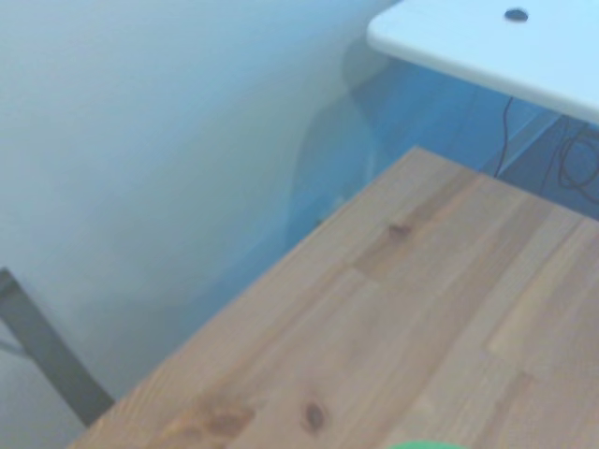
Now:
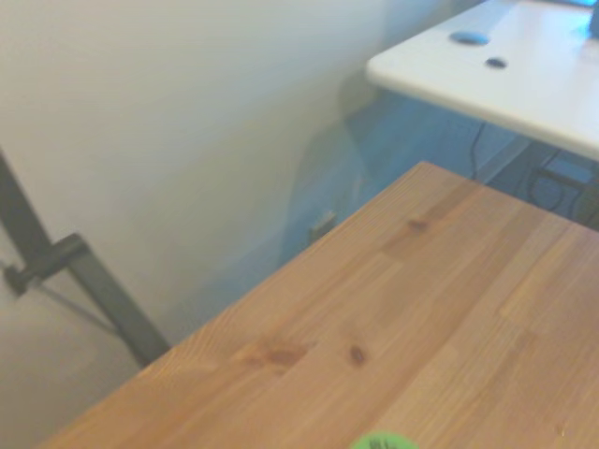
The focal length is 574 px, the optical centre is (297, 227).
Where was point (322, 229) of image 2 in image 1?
hidden
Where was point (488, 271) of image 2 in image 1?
[478, 292]
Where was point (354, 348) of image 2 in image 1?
[311, 407]
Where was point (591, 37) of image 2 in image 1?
out of view
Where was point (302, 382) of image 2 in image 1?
out of view
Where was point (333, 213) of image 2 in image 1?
[343, 197]
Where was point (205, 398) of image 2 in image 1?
out of view
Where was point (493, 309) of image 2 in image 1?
[482, 342]
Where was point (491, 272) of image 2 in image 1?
[483, 293]
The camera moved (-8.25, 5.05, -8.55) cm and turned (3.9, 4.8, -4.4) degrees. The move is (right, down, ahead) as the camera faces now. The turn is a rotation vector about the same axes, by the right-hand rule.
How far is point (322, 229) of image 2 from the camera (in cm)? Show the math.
Same point in image 1: hidden, so can't triangulate
Depth by eye: about 122.8 cm
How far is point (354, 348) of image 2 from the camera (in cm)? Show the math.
Same point in image 1: (311, 407)
Lens distortion: small
Corrected for the turn = (311, 407) rotated by (-3.9, -4.8, 4.4) degrees = (247, 450)
Shift in x = 247 - 354 = -107 px
Pixels from centre = 247 - 297 = -50 px
Depth = (focal length * move right - pixels from centre * move ahead) / shift = (574 * (-8.25) - (-50) * (-8.55)) / (-107) = (-4735.5 - 427.5) / (-107) = -5163 / (-107) = 48.3 cm
